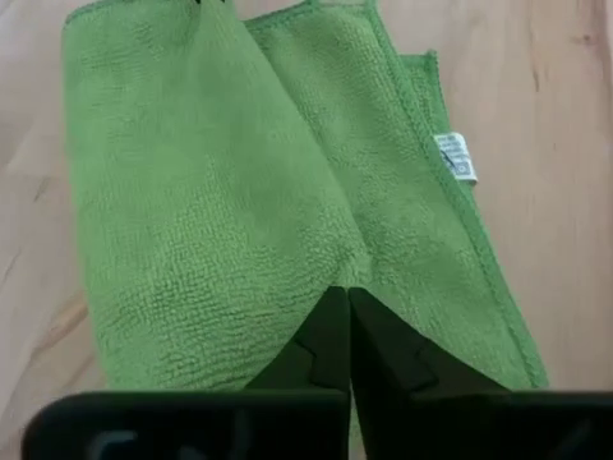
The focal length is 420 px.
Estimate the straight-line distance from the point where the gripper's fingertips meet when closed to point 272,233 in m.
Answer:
0.034

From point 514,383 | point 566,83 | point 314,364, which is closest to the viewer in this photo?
point 314,364

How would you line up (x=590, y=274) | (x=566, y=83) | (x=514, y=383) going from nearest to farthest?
(x=514, y=383) → (x=590, y=274) → (x=566, y=83)

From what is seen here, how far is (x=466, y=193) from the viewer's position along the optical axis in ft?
0.447

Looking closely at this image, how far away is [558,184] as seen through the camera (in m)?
0.151

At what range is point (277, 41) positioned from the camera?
6.38 inches

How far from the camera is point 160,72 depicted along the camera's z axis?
0.154m

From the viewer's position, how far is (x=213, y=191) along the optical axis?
13.5 centimetres

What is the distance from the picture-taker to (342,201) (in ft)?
0.424

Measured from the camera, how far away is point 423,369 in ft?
0.207

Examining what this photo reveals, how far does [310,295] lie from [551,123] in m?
0.123

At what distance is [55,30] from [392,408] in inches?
8.67

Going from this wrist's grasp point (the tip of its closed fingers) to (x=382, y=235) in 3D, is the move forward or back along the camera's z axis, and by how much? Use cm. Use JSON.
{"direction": "forward", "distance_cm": 2.0}

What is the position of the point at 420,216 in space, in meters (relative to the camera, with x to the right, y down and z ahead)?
(0.036, -0.004, 0.130)

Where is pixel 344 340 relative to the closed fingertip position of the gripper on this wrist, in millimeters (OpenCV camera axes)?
(-6, 1, -35)

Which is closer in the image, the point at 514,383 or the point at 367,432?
the point at 367,432

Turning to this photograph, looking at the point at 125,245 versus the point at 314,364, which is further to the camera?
the point at 125,245

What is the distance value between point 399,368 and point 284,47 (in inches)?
5.35

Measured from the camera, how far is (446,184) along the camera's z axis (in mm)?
134

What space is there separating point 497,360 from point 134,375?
10.2 centimetres

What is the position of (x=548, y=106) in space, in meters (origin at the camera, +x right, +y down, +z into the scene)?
(0.099, -0.050, 0.166)

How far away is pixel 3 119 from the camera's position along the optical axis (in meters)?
0.173

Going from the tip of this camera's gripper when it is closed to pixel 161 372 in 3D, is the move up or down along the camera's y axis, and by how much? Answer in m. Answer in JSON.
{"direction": "down", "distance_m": 0.021}

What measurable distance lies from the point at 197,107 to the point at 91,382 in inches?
3.81

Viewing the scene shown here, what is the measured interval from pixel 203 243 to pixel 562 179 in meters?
0.132

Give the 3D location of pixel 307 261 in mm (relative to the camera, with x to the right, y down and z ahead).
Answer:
(0, 9, 121)
